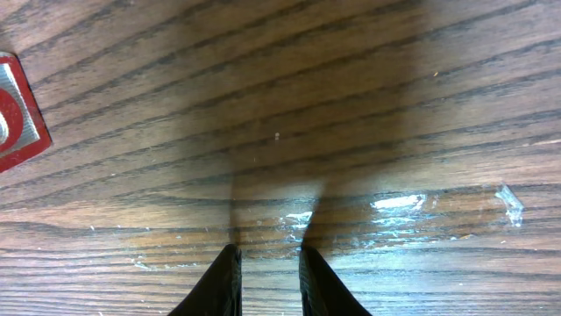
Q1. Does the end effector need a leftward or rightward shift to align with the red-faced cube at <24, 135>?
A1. Left.

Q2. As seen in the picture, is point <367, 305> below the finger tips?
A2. Yes.

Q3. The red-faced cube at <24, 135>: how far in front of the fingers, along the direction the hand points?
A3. 0.7 cm.

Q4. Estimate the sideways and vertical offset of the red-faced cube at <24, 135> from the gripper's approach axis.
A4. Left 7.6 cm; up 4.2 cm.

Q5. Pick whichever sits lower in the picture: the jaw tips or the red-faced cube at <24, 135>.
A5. The jaw tips.

